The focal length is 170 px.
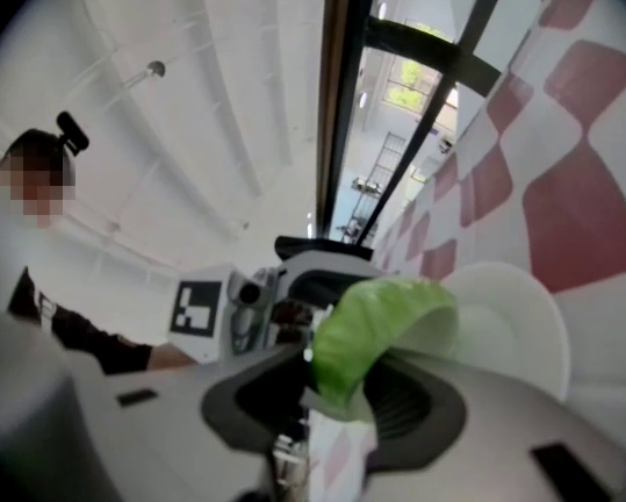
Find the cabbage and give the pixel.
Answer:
(372, 322)

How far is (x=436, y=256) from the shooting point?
6.88 inches

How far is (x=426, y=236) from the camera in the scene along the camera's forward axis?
8.59 inches

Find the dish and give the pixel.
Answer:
(517, 317)

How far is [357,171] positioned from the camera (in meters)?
5.443

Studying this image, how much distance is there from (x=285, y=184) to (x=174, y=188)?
3006mm

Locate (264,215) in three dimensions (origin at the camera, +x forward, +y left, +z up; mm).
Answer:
(4756, 1351, 982)

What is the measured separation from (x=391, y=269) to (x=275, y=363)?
29.8 cm

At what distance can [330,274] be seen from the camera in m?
0.147

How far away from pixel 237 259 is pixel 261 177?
7.519ft

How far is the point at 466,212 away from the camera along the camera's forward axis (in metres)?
0.141

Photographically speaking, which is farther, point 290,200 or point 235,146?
point 290,200

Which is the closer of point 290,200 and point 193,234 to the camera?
point 193,234

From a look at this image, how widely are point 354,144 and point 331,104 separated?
256.15 inches

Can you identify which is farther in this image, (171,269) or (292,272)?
(171,269)

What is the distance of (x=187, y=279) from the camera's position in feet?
0.507

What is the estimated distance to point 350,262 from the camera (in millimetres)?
145

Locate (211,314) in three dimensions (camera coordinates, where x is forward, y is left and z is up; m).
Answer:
(0.133, 0.086, -0.052)

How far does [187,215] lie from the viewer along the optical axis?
290.2 centimetres
